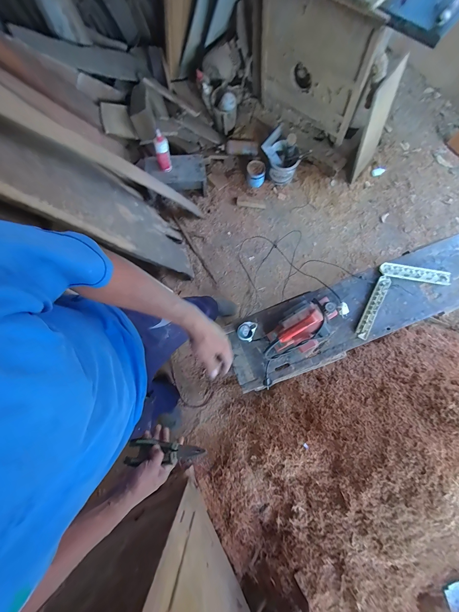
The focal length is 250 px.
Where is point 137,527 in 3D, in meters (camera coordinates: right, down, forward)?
(-0.347, 0.837, 0.945)

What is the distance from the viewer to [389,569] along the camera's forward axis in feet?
3.13

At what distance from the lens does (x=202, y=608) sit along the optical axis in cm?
71.6

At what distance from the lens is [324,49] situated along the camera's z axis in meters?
1.12

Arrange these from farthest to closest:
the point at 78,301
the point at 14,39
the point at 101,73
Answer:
the point at 101,73, the point at 14,39, the point at 78,301

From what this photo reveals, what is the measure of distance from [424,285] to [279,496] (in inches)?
43.13

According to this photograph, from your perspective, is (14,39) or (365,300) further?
(14,39)

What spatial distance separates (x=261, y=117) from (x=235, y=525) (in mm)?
2289

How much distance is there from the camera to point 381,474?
3.118 feet

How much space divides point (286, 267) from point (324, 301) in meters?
0.65

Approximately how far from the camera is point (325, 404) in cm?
117.6

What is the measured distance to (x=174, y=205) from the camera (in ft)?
5.49

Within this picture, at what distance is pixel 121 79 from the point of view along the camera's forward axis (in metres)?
1.62

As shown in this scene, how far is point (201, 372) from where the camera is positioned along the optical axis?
1.40 meters

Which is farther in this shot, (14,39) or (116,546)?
(14,39)

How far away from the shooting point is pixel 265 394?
130.5 centimetres

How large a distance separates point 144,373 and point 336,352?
73.5 centimetres

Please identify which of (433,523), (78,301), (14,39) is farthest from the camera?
(14,39)

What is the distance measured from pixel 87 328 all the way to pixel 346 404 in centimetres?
114.6

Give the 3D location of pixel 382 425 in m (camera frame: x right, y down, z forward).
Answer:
(0.637, 0.496, 1.039)

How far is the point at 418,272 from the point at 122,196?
1.31 metres

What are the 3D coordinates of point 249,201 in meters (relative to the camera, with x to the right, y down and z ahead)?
(0.129, -0.687, 1.641)
